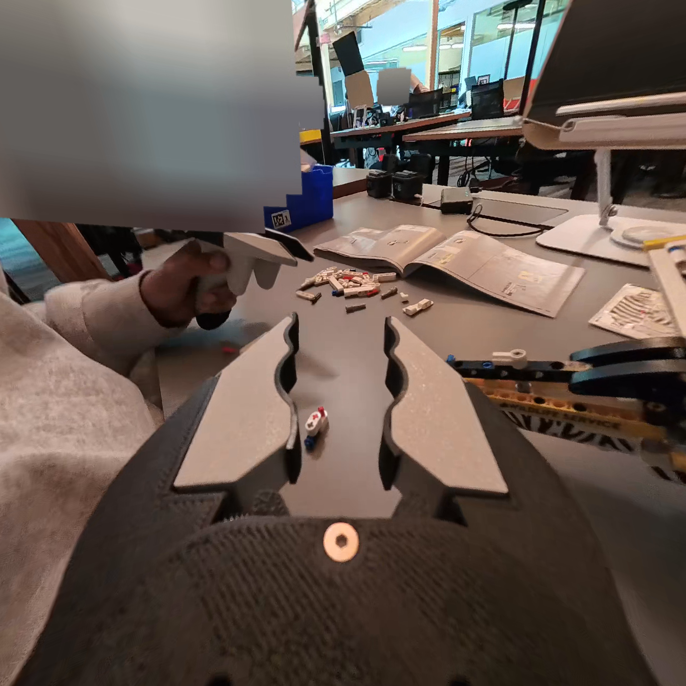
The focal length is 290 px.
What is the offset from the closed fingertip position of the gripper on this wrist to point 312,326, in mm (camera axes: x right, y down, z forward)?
(-34, -4, 173)

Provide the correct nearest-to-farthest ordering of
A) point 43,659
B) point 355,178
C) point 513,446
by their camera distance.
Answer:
point 43,659
point 513,446
point 355,178

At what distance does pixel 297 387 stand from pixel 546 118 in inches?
17.11

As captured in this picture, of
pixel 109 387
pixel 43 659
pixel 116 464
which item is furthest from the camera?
pixel 109 387

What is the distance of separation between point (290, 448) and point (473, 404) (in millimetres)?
53

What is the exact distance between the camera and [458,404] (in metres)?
0.083

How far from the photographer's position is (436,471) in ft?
0.215

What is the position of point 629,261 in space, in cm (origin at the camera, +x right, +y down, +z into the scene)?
(34.1, -9.8, 34.3)

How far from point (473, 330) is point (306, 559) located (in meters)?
0.278

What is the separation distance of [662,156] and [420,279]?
356.8 centimetres

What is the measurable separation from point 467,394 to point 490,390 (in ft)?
0.309

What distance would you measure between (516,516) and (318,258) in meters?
0.466

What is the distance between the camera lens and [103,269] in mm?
1600

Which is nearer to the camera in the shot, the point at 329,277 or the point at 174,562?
the point at 174,562

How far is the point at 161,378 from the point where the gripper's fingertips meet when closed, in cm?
22.9

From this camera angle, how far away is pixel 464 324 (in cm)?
29.5

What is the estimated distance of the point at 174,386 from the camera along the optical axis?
0.908ft

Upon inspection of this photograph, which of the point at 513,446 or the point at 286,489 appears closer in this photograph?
the point at 513,446

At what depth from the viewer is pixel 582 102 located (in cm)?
32.3

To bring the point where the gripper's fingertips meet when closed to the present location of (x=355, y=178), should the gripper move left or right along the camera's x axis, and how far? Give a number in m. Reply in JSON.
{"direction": "right", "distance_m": 0.039}

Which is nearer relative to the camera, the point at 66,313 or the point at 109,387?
the point at 109,387

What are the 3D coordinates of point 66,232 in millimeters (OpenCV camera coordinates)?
(-1372, -550, 1427)

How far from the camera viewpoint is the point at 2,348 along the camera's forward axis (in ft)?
0.607

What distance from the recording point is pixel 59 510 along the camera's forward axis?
0.477 feet

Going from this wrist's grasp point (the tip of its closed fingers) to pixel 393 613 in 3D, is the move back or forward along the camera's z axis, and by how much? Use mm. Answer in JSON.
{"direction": "back", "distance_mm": 110}

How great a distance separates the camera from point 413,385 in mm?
90

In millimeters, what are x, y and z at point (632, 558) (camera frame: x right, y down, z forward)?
(137, 102, 137)
